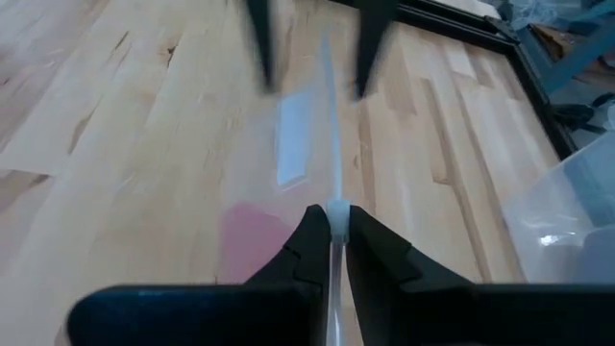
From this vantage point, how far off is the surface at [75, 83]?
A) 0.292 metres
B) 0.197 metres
A
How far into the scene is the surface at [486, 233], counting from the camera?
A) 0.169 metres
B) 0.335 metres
B
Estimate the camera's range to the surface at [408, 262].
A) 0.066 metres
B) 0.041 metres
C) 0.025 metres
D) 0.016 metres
A
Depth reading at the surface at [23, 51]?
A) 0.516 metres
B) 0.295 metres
B
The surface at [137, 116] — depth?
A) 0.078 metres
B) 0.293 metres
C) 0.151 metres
B
